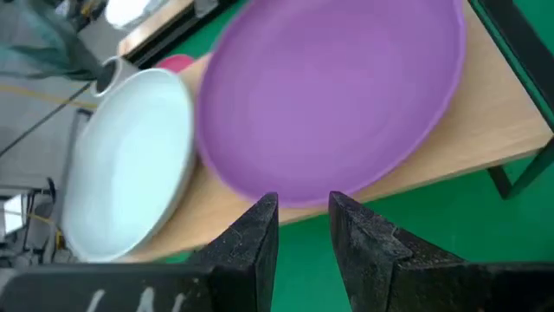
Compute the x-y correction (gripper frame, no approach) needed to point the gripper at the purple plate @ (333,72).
right by 0.031 meters, then up by 0.045 meters
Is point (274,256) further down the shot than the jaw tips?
yes
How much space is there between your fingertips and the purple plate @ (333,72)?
about 0.137 meters
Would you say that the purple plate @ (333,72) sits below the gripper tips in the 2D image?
no
